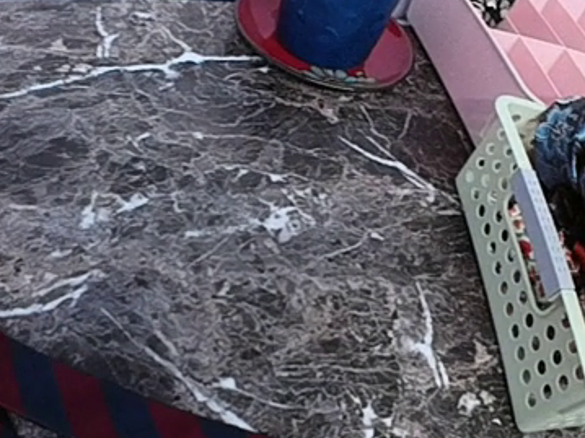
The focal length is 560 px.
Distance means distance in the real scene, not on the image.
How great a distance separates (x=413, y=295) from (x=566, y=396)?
116 mm

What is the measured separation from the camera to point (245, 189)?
0.357 metres

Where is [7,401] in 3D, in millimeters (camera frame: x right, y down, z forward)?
(-137, 85, 234)

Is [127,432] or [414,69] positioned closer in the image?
[127,432]

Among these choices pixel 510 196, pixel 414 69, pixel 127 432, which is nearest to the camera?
pixel 127 432

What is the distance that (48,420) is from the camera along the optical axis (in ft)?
0.781

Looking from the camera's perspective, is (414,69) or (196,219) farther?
(414,69)

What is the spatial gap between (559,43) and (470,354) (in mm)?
342

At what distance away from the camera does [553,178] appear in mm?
354

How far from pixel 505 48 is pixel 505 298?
0.239m

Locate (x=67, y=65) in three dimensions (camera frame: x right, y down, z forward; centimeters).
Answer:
(-16.5, -11.7, 38.5)

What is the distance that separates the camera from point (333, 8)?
0.390 metres

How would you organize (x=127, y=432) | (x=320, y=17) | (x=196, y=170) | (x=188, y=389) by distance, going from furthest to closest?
(x=320, y=17), (x=196, y=170), (x=188, y=389), (x=127, y=432)

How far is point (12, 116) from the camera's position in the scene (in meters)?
0.345

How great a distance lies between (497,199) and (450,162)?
3.45 inches

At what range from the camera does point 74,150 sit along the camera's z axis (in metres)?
0.341

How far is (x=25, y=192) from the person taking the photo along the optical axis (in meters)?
0.313

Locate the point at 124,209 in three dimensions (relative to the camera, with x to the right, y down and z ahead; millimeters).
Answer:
(-100, -7, 325)

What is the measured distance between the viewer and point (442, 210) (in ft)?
1.290

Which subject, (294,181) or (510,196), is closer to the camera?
(510,196)

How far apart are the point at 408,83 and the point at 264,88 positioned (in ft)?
0.440

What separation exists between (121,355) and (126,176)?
0.119m

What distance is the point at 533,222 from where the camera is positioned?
293 mm
